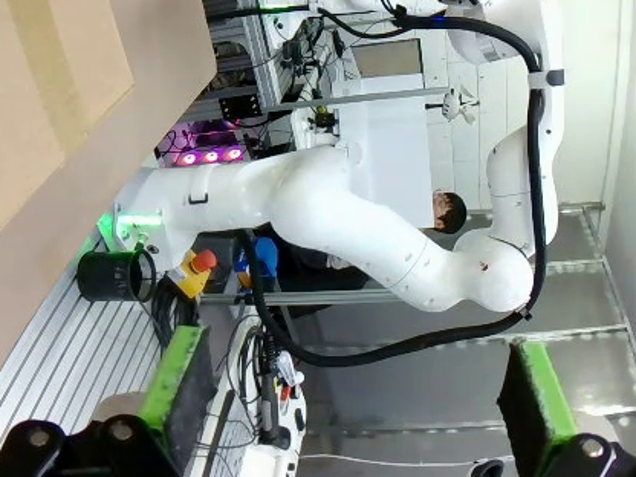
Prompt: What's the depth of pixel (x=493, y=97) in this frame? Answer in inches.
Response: 133.5 inches

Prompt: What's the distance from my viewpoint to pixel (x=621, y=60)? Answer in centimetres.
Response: 310.5 centimetres

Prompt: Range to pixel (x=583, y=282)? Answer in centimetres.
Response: 346.6 centimetres

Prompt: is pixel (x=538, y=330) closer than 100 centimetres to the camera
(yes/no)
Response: no

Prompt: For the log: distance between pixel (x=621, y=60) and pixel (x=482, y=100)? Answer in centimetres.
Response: 99.2 centimetres

